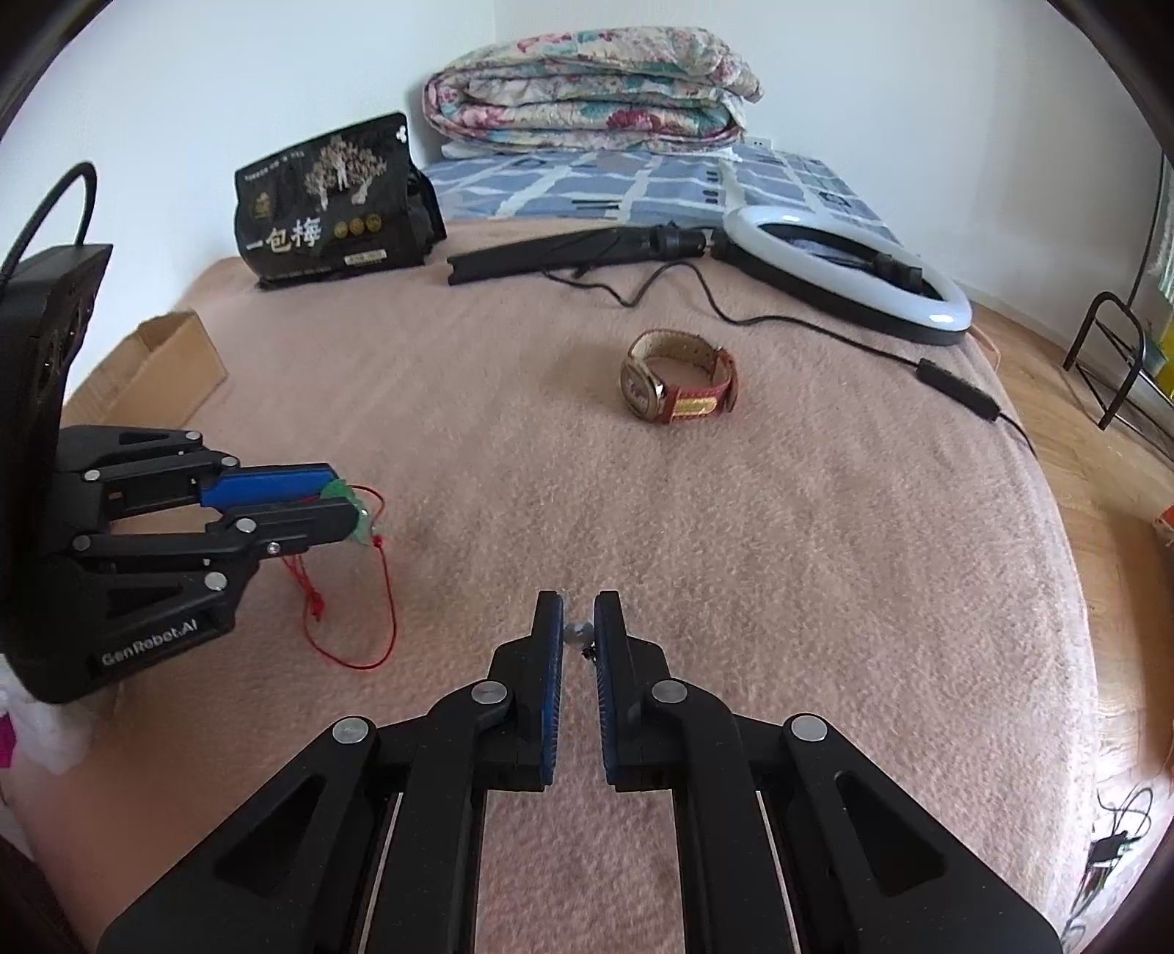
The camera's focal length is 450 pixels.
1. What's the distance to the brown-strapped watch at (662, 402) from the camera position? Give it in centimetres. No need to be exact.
20
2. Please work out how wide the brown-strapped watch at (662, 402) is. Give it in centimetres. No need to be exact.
6
